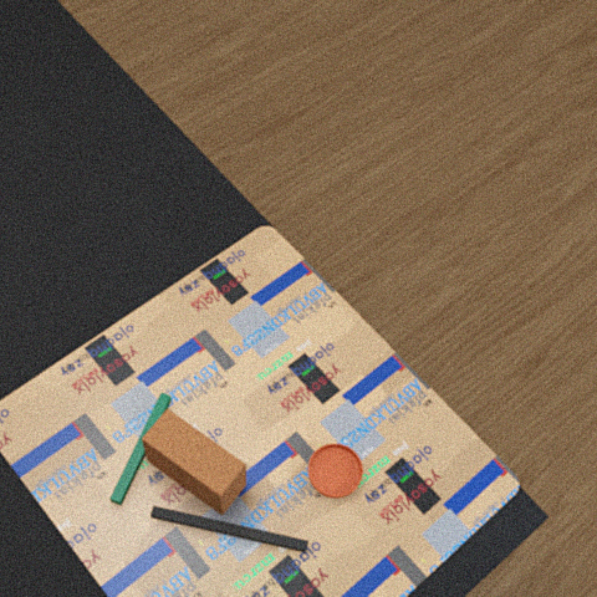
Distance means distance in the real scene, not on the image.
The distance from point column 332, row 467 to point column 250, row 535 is 10.9 cm.
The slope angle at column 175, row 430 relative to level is 0°.
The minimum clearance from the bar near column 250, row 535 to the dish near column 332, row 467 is 4.9 cm.
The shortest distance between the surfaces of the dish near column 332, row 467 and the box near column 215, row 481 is 6.3 cm.
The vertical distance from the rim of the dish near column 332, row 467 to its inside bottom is 0.7 cm.
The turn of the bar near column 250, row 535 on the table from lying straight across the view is 12°.
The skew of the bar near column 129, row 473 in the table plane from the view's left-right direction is 70°.
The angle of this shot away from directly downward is 29°.
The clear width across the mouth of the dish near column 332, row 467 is 5.3 cm.
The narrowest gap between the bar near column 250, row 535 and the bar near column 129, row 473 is 3.0 cm.
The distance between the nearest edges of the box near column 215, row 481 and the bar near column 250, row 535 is 0.7 cm.
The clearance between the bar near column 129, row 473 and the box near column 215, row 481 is 0.5 cm.
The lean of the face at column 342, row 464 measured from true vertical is 90°.
